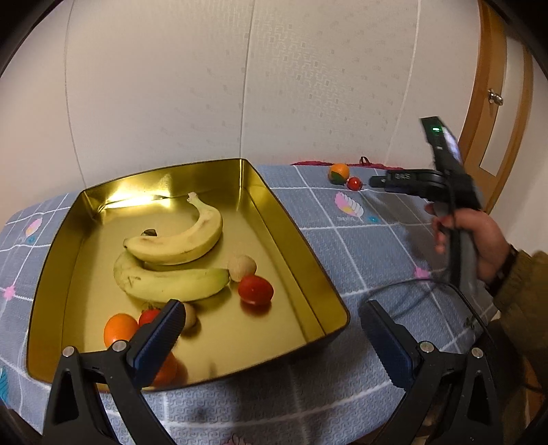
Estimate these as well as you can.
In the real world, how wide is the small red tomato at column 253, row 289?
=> 3.2 cm.
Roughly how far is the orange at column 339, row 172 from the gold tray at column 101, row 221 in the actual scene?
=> 42.2 cm.
